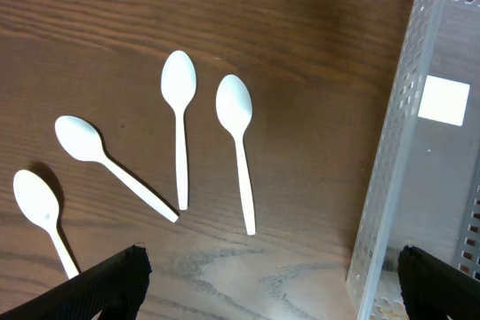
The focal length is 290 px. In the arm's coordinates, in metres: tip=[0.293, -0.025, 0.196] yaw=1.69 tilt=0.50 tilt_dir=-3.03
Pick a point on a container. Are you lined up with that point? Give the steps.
Container: at (446, 178)
Where the gripper would land: (269, 201)
Gap right in the image ≈ 0.185 m
Gap up in the image ≈ 0.026 m
Image right, in the arm's axes = (cos(yaw), sin(yaw)) = (cos(1.69), sin(1.69)) = (-0.119, 0.993)
Image up, in the arm's axes = (-sin(yaw), cos(yaw)) = (-0.993, -0.119)
Move = gap right × image right + gap up × image up = 0.185 × (-0.119, 0.993) + 0.026 × (-0.993, -0.119) = (-0.048, 0.181) m
New position = tip + move = (0.293, -0.025) + (-0.048, 0.181) = (0.245, 0.156) m
Distance to move = √((-0.048)² + 0.181²) = 0.187 m
Lined up (within 0.02 m)? 0.187 ≥ 0.02, so no
